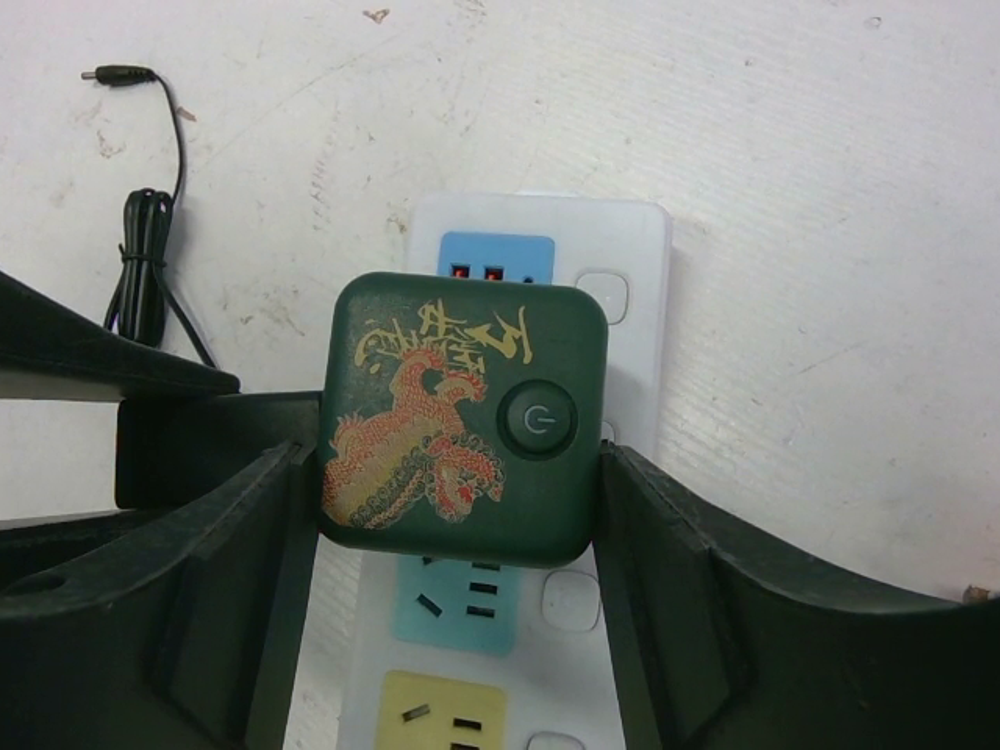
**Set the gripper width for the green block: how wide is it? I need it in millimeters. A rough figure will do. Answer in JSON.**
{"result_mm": 54}

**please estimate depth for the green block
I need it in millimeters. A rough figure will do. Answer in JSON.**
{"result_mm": 133}

